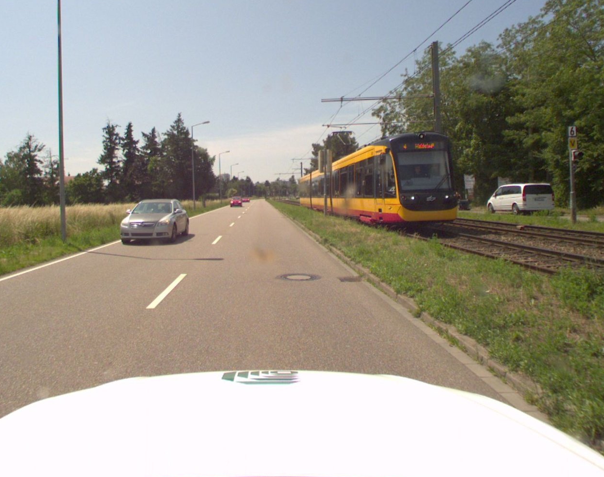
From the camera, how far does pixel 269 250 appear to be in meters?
13.6

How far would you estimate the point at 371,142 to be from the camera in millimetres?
19802

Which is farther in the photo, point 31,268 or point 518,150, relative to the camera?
point 518,150

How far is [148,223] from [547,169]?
3111 centimetres

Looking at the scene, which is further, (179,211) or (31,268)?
(179,211)

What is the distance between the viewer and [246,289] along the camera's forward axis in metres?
7.90

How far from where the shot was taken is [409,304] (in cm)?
653

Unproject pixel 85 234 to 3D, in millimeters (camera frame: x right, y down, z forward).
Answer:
(-7921, -113, 16308)

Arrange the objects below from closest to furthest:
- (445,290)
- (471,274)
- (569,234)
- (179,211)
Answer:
1. (445,290)
2. (471,274)
3. (569,234)
4. (179,211)

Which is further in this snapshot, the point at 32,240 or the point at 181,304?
the point at 32,240

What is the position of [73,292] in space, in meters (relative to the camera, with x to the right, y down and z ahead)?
(-3.86, 0.90, 7.60)

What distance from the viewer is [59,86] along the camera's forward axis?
13.4 m

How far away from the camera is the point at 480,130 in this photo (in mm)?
36449

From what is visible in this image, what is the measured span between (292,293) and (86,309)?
308cm

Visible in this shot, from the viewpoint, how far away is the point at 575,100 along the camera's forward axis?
27.4 meters

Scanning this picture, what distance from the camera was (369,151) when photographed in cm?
1844

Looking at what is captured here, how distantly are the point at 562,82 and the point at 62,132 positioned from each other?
26940mm

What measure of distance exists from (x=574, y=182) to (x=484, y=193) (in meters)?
14.3

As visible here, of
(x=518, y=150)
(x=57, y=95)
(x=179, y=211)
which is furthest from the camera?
(x=518, y=150)

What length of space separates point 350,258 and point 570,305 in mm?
5601

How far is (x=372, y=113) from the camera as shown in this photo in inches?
1988

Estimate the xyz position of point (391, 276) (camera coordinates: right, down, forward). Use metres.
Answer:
(1.42, 0.59, 7.96)

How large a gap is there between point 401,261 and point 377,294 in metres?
1.63
